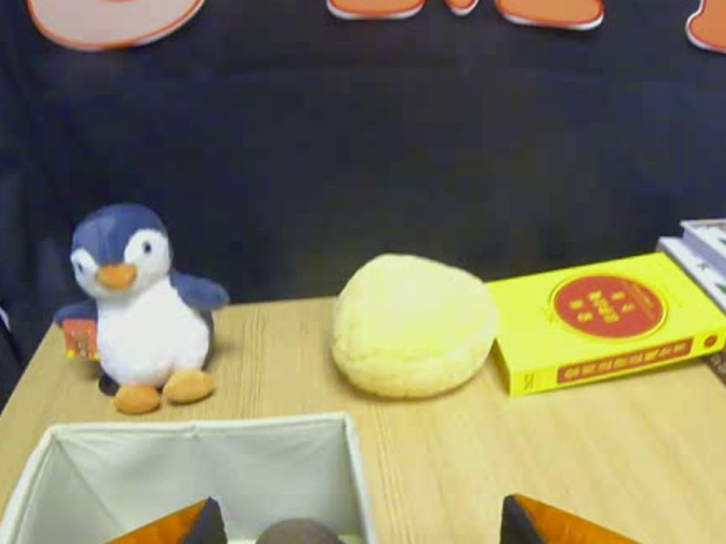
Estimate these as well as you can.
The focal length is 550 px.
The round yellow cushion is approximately 6.2 in in width.
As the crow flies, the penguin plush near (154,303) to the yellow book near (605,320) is 18.9 in.
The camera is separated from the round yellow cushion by 19.6 in.
